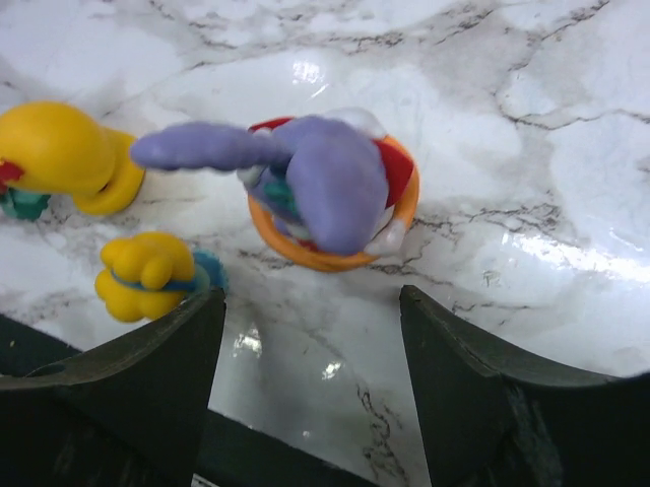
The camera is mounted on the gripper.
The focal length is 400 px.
<question>The surface at 485,275 is how far from the camera?
1. 14.7 cm
2. 6.9 cm</question>
<answer>1</answer>
<question>how far is it the surface at 485,275 to the surface at 397,125
1. 25.9 cm
2. 13.3 cm
3. 6.9 cm</question>
<answer>3</answer>
<question>If I'm looking through this camera, how far away is the surface at 331,55?
1. 28.7 cm
2. 17.2 cm</question>
<answer>2</answer>
<question>Find the depth of the surface at 397,125.
1. 16.1 cm
2. 4.2 cm
3. 6.6 cm
4. 10.3 cm</question>
<answer>1</answer>
